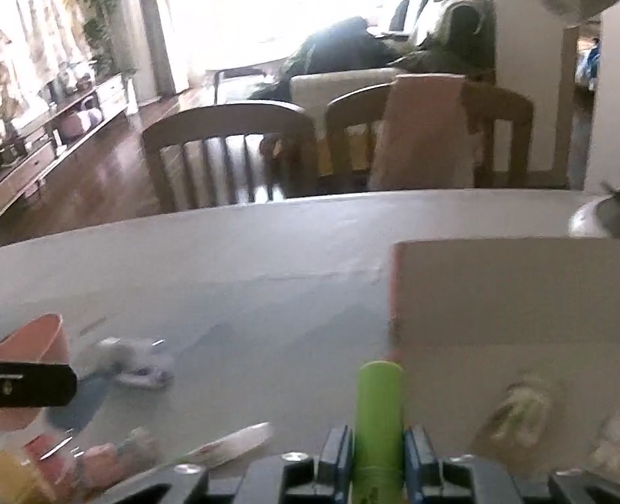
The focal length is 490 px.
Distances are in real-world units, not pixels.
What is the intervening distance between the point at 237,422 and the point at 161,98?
16.203 feet

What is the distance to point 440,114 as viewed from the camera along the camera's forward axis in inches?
37.99

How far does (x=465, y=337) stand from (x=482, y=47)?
175.5 centimetres

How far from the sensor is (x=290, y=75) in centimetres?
214.8

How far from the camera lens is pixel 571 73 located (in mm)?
1776

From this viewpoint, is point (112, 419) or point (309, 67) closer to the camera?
point (112, 419)

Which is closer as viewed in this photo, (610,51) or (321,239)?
(321,239)

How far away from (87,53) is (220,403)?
4.419 meters

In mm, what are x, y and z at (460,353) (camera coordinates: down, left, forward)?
(81, -119, 375)

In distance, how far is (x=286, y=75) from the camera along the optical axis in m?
2.171

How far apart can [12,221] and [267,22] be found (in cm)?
291.9

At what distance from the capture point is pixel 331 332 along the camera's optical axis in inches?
16.90

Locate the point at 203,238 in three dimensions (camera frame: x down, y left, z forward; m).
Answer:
(-0.018, 0.133, 0.608)

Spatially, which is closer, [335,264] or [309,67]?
[335,264]

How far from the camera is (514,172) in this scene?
3.248 feet

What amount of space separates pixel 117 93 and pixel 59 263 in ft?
13.212

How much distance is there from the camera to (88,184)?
3338 mm

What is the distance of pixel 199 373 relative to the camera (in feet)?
1.355

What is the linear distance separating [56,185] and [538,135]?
3206mm

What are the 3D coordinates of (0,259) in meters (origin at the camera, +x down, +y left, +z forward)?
(-0.006, 0.511, 0.697)

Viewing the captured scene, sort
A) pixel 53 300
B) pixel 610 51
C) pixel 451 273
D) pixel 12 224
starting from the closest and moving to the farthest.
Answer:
pixel 451 273 < pixel 53 300 < pixel 610 51 < pixel 12 224

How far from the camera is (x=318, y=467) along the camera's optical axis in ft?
0.320

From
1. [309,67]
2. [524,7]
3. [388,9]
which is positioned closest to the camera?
[524,7]
